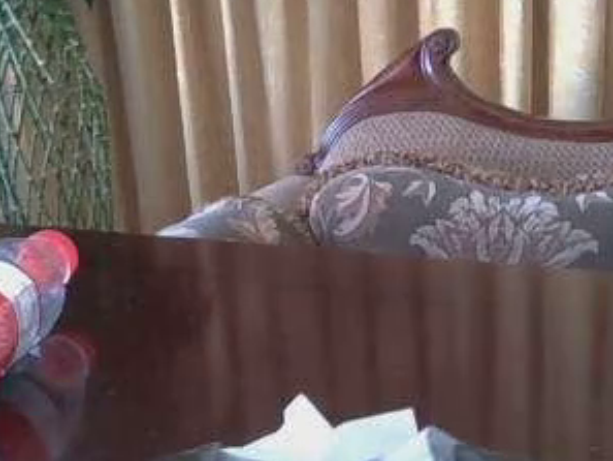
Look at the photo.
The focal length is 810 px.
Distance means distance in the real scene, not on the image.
Measured point to point, the spot at pixel column 155, row 294 and the spot at pixel column 312, row 110 are 206 cm apart.
Going straight from the spot at pixel column 228, row 271 to the spot at pixel column 246, row 125 covers 207 cm.
Of the two, the spot at pixel column 312, row 110 and the spot at pixel column 302, row 267, the one nearest the camera is the spot at pixel column 302, row 267.
The Euclidean distance from the spot at pixel column 329, row 52 to the spot at pixel column 302, row 267 measures 198 cm.
Of the spot at pixel column 157, row 154 and the spot at pixel column 155, row 294, the one farther from the camera is the spot at pixel column 157, row 154.
In the comparison between the spot at pixel column 228, row 271 and the spot at pixel column 329, row 52, the closer to the camera is the spot at pixel column 228, row 271.
The spot at pixel column 246, row 125 lies at roughly 255 cm from the camera.
